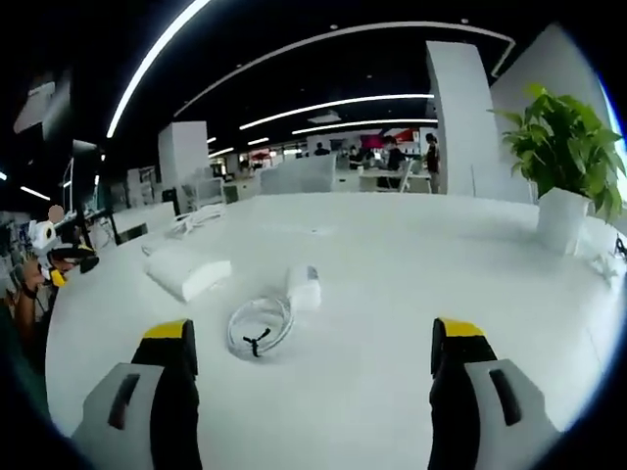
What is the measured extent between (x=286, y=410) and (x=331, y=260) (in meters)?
0.233

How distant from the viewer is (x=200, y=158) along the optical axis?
13.828 feet

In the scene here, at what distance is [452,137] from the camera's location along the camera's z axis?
6.540 feet

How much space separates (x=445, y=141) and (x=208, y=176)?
4041 millimetres

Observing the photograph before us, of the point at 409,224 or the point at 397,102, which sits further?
the point at 397,102

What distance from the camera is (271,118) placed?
452.6cm

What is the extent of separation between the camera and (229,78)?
8.910 ft

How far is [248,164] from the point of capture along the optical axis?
4.695 m

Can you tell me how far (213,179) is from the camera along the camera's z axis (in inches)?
112.20

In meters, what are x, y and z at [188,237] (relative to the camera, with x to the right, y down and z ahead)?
(-0.360, 0.010, 0.518)

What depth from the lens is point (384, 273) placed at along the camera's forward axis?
263 mm

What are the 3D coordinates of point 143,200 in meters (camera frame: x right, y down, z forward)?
(-4.899, -0.972, 4.407)

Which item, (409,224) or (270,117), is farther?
(270,117)

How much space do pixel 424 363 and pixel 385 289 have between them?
113 mm

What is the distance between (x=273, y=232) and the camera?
0.477m

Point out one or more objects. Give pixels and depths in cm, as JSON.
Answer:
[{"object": "tabletop", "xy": [392, 294], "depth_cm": 21.9}, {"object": "white pillar", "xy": [460, 122], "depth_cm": 186.7}]

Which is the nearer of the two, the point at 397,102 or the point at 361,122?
the point at 397,102

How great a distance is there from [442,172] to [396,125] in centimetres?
255.4
